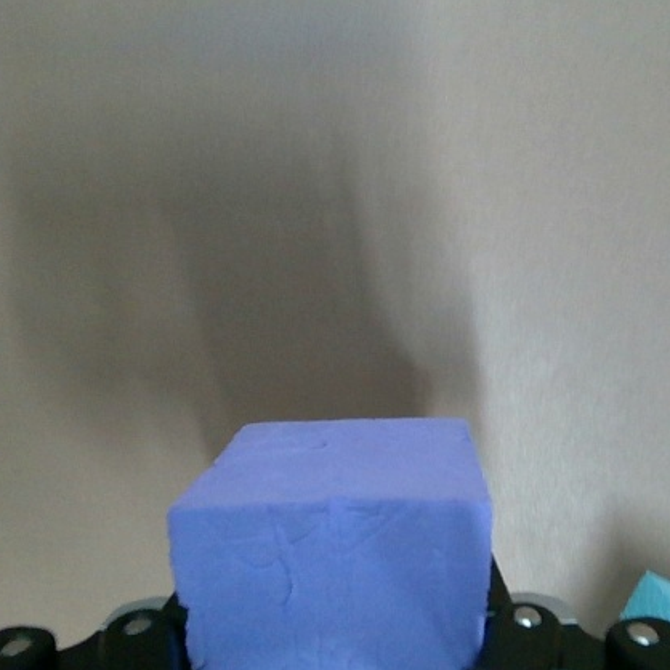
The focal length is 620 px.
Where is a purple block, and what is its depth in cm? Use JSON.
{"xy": [332, 539], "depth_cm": 10.6}
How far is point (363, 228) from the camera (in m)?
0.196
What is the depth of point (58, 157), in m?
0.194
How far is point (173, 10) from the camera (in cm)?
19.0
